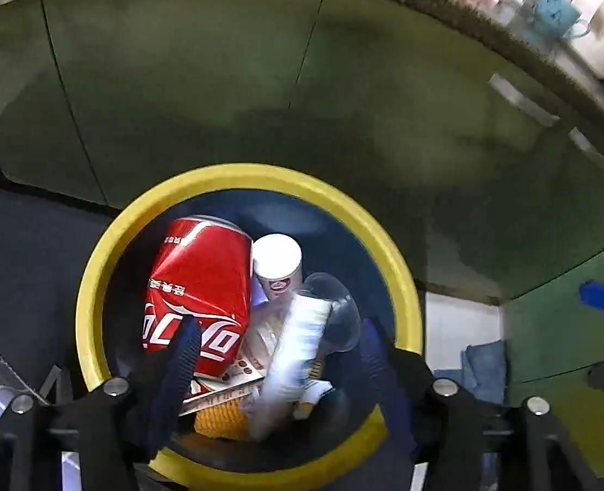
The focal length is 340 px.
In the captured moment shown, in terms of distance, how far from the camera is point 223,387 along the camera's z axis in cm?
24.3

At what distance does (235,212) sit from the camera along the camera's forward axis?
27.2 centimetres

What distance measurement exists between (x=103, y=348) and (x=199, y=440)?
0.108m

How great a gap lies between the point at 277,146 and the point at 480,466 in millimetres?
538

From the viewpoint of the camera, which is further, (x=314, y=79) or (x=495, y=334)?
(x=495, y=334)

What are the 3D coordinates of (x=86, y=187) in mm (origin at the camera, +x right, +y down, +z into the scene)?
(-554, -149, 726)

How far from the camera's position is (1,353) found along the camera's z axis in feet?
2.000

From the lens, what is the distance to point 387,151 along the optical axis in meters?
0.514

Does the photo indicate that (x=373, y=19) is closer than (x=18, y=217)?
Yes

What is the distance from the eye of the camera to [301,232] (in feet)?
0.958

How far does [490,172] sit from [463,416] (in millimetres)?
555

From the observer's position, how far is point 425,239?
730mm

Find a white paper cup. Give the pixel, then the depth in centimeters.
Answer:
(277, 264), 28.7 centimeters

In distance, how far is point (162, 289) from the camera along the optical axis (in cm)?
20.8

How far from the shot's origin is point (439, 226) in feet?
2.229

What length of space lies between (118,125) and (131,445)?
612mm

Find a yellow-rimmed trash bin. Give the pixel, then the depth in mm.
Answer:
(103,275), 189 mm

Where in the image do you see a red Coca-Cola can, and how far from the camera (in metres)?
(202, 286), 0.217 metres

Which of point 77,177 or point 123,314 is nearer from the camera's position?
point 123,314

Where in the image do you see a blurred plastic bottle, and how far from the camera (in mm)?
[299,350], 210 mm

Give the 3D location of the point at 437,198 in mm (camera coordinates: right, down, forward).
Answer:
(260, -87, 600)
